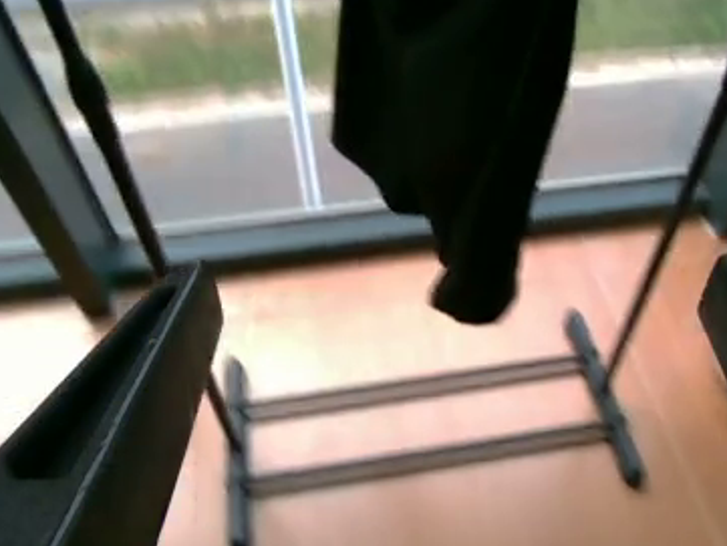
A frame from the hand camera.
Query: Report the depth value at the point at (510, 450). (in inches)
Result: The depth is 49.2 in.
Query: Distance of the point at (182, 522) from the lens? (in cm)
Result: 119.8 cm.
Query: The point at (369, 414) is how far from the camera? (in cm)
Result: Estimated at 131.5 cm.
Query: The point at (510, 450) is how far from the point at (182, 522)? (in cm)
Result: Roughly 62.4 cm in a straight line.
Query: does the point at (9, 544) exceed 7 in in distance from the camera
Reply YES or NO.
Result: NO
